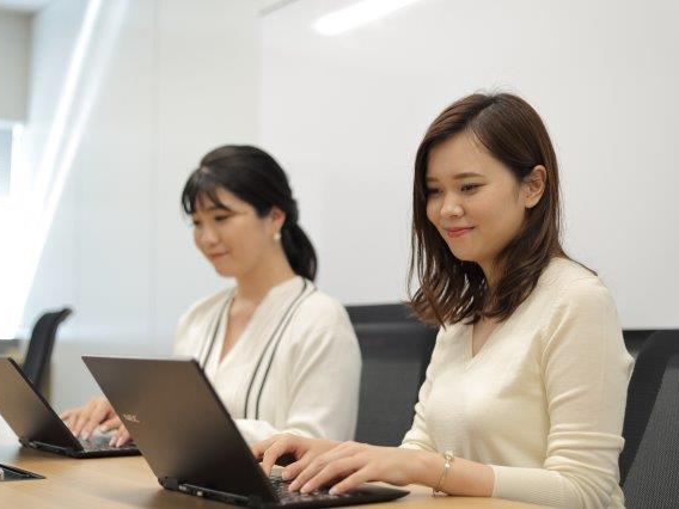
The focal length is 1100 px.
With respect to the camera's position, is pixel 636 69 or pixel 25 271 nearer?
pixel 636 69

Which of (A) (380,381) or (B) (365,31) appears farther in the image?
(B) (365,31)

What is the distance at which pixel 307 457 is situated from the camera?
1673 mm

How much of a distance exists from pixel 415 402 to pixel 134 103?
11.6 ft

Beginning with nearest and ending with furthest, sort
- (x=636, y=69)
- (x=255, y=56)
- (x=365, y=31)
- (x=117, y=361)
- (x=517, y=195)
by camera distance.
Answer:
1. (x=117, y=361)
2. (x=517, y=195)
3. (x=636, y=69)
4. (x=365, y=31)
5. (x=255, y=56)

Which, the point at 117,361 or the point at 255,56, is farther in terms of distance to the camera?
the point at 255,56

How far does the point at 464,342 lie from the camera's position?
210 cm

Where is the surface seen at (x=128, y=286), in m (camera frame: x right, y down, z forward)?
(-1.10, 0.17, 5.73)

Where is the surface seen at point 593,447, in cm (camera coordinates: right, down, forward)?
(41, 31, 176)

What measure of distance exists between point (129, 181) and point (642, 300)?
3.63m

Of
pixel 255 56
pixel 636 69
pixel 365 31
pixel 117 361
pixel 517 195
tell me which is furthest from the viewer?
pixel 255 56

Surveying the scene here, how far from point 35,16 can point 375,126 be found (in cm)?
402

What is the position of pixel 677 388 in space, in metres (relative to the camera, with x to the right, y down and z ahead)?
(0.62, 0.25, 2.02)

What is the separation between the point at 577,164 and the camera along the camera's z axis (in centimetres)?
290

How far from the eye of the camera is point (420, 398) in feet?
7.19

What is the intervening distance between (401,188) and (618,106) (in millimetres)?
993

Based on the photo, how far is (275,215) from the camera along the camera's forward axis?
10.2 ft

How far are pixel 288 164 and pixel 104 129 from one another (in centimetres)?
218

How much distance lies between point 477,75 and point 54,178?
404cm

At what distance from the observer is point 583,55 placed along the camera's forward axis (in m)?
2.91

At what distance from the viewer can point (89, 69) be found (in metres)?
6.33

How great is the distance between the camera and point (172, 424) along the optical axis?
62.3 inches

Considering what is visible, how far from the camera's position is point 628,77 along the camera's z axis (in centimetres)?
277
